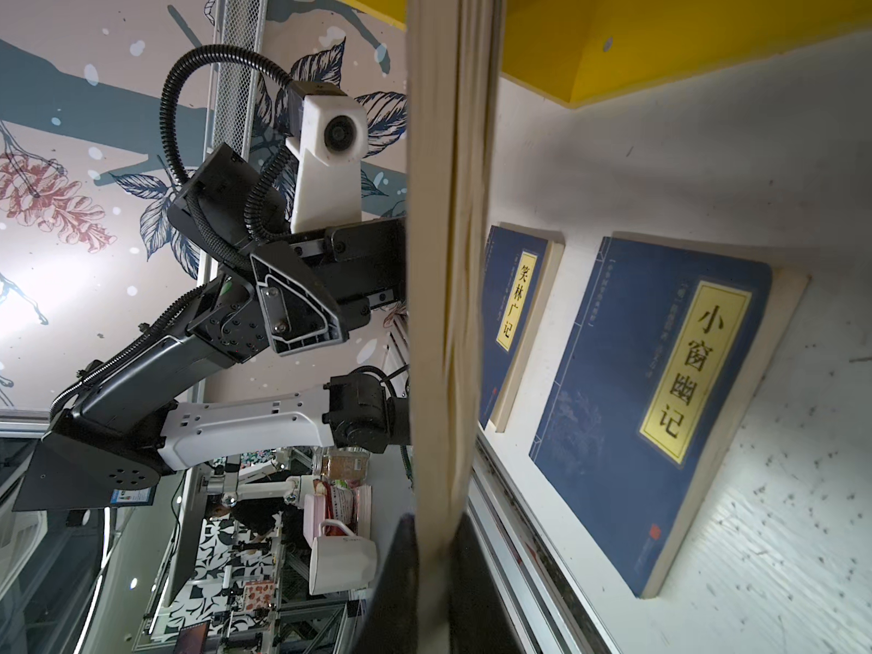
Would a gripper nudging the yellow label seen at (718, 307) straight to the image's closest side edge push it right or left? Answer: right
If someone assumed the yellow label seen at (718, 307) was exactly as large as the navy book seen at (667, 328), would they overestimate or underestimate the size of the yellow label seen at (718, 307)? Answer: overestimate
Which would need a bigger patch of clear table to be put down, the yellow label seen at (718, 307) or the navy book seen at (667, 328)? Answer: the navy book
